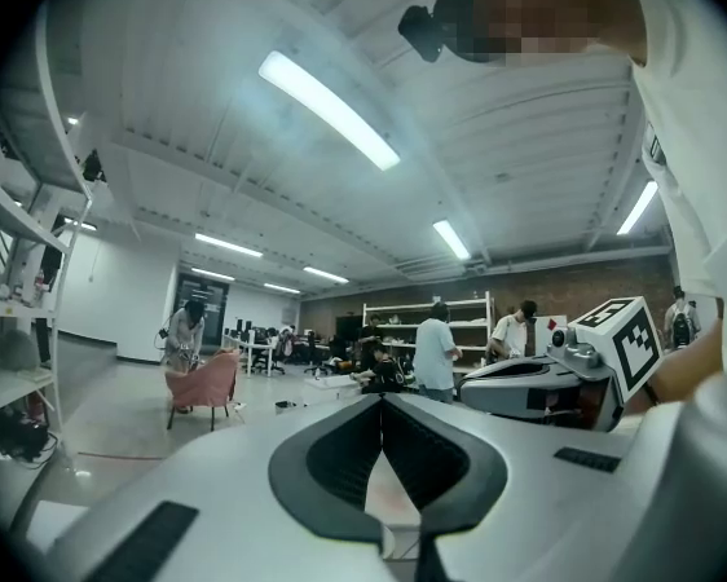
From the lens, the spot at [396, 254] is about 4.16 meters away.
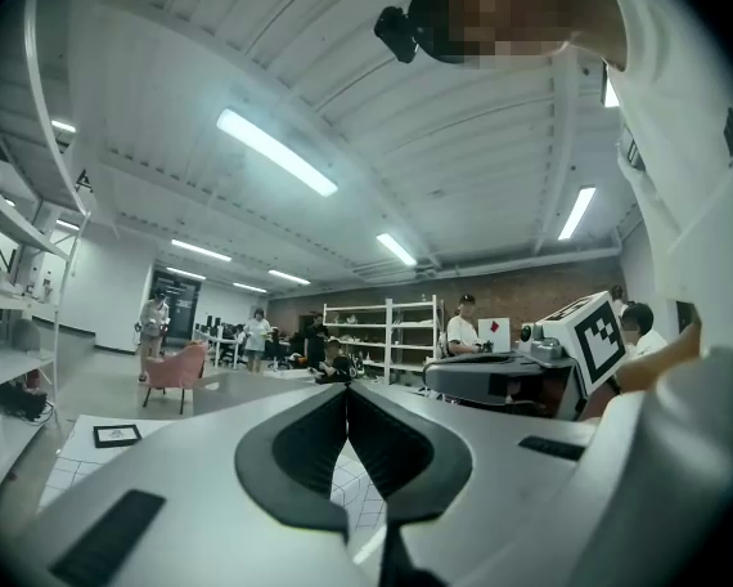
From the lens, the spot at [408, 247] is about 3.85 meters away.
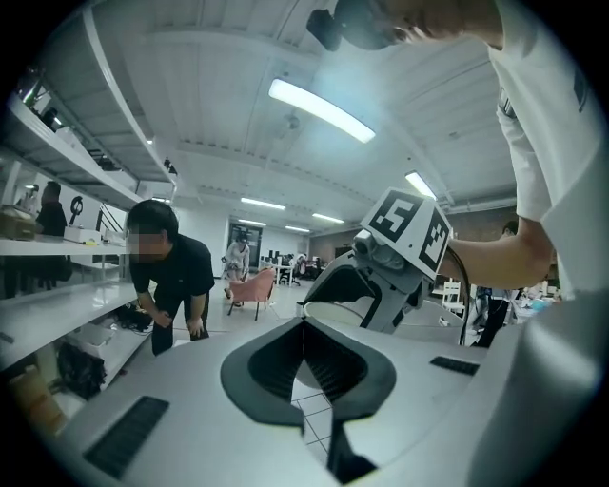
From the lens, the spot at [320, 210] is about 4.98 meters away.
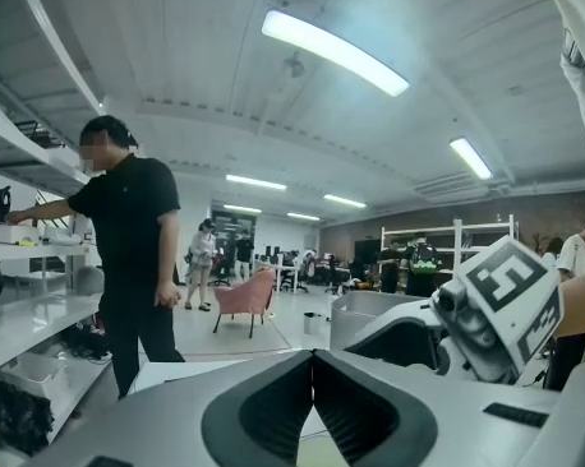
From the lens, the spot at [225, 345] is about 2.00 meters away.
